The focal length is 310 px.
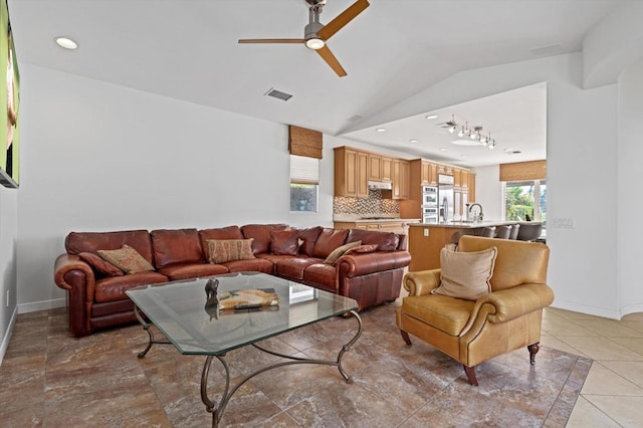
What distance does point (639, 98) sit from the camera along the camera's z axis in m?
3.66

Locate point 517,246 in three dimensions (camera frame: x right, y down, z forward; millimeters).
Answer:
(1570, 261, 2508)

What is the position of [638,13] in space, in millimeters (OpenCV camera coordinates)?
(2638, -1668, 2611)

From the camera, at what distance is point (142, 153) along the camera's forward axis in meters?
4.26

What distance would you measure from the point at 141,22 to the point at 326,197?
4.14m

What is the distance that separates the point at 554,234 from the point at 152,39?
5.15 meters

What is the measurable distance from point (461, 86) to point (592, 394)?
3966 mm

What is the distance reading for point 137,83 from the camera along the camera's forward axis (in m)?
4.05

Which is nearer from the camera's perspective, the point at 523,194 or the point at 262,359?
the point at 262,359

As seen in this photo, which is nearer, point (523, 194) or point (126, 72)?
point (126, 72)

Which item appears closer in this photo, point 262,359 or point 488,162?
point 262,359

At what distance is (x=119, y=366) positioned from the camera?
2.32m

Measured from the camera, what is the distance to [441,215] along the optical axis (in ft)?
27.9

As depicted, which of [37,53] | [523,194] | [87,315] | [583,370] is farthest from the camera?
[523,194]

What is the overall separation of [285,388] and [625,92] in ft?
15.4

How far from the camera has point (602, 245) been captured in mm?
3492

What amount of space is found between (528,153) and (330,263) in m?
6.75

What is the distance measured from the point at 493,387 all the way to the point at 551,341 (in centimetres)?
120

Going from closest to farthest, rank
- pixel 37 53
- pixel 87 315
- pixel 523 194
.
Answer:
1. pixel 87 315
2. pixel 37 53
3. pixel 523 194

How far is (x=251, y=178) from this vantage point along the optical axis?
536 cm

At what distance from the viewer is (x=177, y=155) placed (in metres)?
4.55

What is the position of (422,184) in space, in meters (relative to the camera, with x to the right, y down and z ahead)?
(2.52, -0.74, 7.82)

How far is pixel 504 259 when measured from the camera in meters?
2.51
